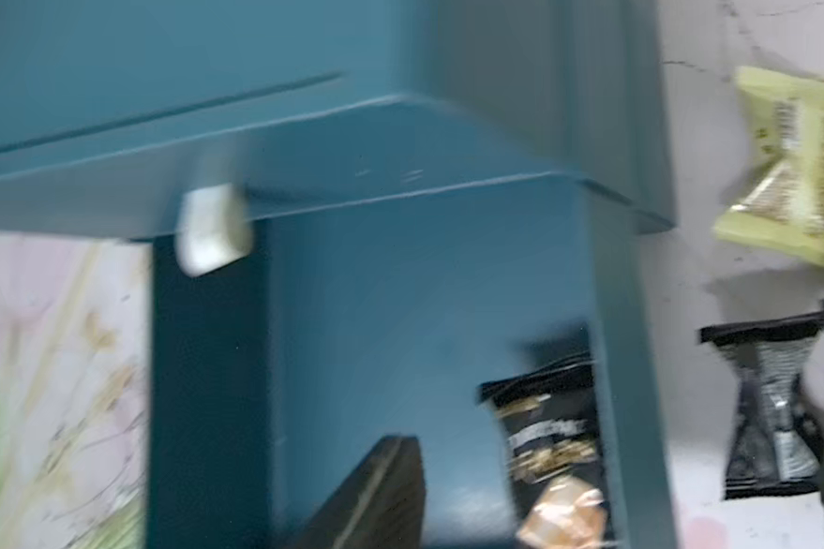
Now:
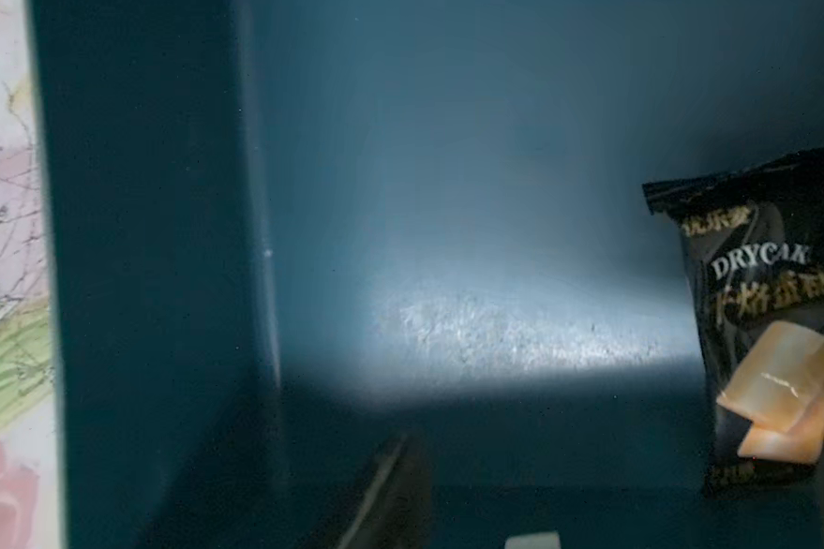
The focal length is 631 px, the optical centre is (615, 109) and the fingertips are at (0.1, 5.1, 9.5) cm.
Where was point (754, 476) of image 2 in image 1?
out of view
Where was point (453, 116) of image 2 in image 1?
[390, 337]
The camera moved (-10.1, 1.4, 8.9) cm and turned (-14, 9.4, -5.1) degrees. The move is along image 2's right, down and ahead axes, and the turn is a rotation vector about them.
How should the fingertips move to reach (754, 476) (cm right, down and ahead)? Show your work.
Same point in image 1: out of view, so can't triangulate
Estimated depth ~ 14.6 cm
Right of the camera ~ 3.2 cm
Down from the camera ~ 7.9 cm
From the fingertips = (right, down, depth) - fingertips = (3.2, 7.9, 14.6) - (0.1, 5.1, 9.5) = (3.1, 2.8, 5.1) cm
Between the fingers? no
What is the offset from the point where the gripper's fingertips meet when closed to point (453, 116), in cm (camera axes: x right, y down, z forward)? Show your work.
Same point in image 1: (390, 337)
Lens distortion: small
With the camera's turn undone = (390, 337) rotated by (14, -9.4, 5.1) degrees = (267, 159)
Disparity in x = 267 - 453 = -186 px
Pixels from centre = 267 - 615 = -348 px
Depth = (focal length * move right - pixels from centre * move ahead) / disparity = (631 * (-10.1) - (-348) * 8.9) / (-186) = (-6373.1 - (-3097.2)) / (-186) = -3275.9 / (-186) = 17.6 cm
Right of the camera = (x - centre x) * depth / focal length = (453 - 615) * 17.6 / 631 = -4.5 cm
Down from the camera = (y - centre y) * depth / focal length = (116 - 109) * 17.6 / 631 = 0.2 cm
From the fingertips = (right, down, depth) - fingertips = (-4.5, 0.2, 17.6) - (0.1, 5.1, 9.5) = (-4.6, -4.9, 8.1) cm
Between the fingers? no
